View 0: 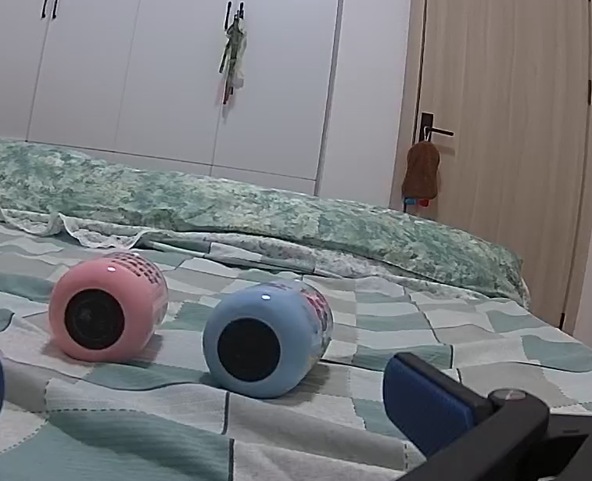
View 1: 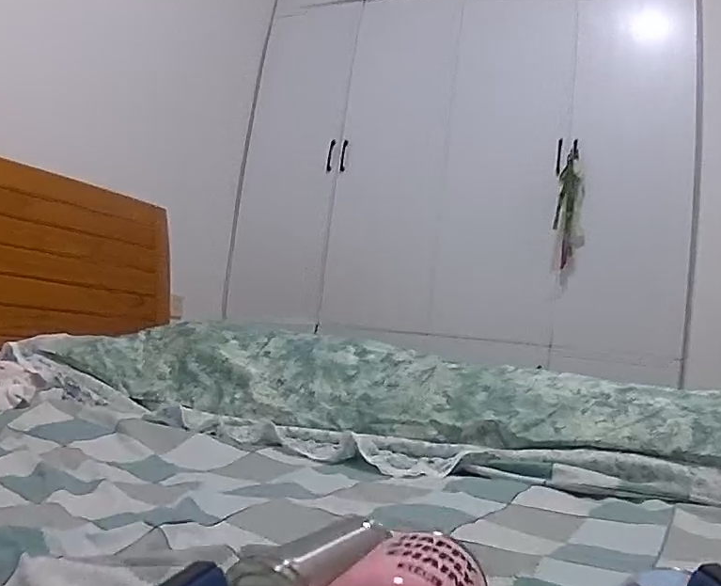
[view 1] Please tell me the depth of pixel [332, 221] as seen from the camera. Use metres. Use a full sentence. The estimated depth of pixel [332, 221] from the camera is 2.58 m.
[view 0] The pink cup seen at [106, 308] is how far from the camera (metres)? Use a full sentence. The z-distance from the camera to the pink cup seen at [106, 308] is 0.40 m.
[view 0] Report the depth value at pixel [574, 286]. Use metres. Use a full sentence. Pixel [574, 286] lies at roughly 2.31 m from the camera.
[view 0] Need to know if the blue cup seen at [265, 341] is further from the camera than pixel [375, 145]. No.
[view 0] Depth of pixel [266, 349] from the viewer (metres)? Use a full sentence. Measured from the camera, pixel [266, 349] is 0.39 m away.
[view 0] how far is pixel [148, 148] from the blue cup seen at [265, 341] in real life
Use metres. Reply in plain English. Straight-line distance, the blue cup seen at [265, 341] to pixel [148, 148]: 2.06 m.
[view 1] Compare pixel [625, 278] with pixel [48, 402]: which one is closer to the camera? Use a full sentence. Between pixel [625, 278] and pixel [48, 402], the one that comes first in depth is pixel [48, 402].
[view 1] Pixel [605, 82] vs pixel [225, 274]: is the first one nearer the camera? Yes.
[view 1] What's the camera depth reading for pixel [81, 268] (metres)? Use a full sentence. The range from the camera to pixel [81, 268] is 1.94 m.
